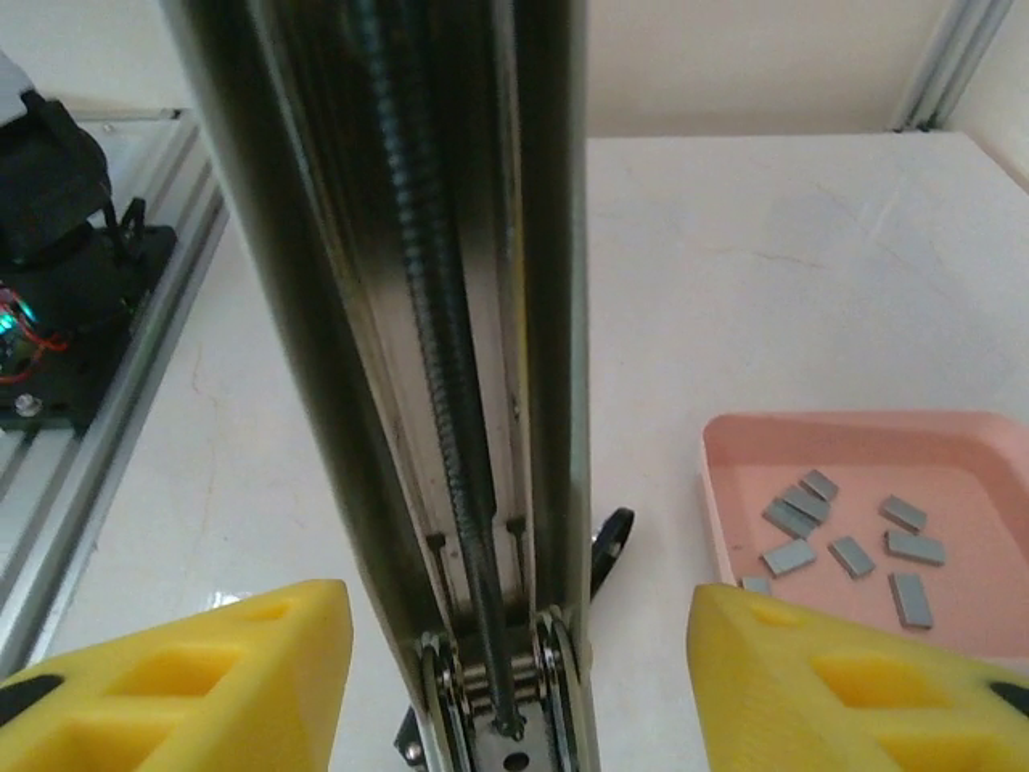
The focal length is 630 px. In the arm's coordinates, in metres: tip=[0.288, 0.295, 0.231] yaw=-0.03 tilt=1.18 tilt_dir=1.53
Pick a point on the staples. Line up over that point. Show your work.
Staples: at (854, 558)
Going straight down, the gripper lands at: (520, 612)
Offset right in the image ≈ 0.180 m
Offset up in the image ≈ 0.109 m
Image right, in the arm's axes = (cos(yaw), sin(yaw)) = (cos(-0.03), sin(-0.03)) = (1.000, -0.030)
Image up, in the arm's axes = (-sin(yaw), cos(yaw)) = (0.030, 1.000)
Move = offset right · image right + offset up · image up = 0.180 · (1.000, -0.030) + 0.109 · (0.030, 1.000) = (0.183, 0.104) m
New position = tip + move = (0.288, 0.295) + (0.183, 0.104) = (0.471, 0.399) m
Length of the move = √(0.183² + 0.104²) = 0.210 m
Lined up to begin with (within 0.02 m)? 0.210 ≥ 0.02, so no
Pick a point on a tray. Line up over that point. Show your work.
Tray: at (727, 483)
Going straight down, the gripper lands at: (520, 612)
Offset right in the image ≈ 0.125 m
Offset up in the image ≈ 0.159 m
Image right, in the arm's axes = (cos(yaw), sin(yaw)) = (cos(-0.03), sin(-0.03)) = (1.000, -0.030)
Image up, in the arm's axes = (-sin(yaw), cos(yaw)) = (0.030, 1.000)
Move = offset right · image right + offset up · image up = 0.125 · (1.000, -0.030) + 0.159 · (0.030, 1.000) = (0.130, 0.155) m
New position = tip + move = (0.288, 0.295) + (0.130, 0.155) = (0.418, 0.450) m
Length of the move = √(0.130² + 0.155²) = 0.202 m
Lined up to begin with (within 0.02 m)? 0.202 ≥ 0.02, so no
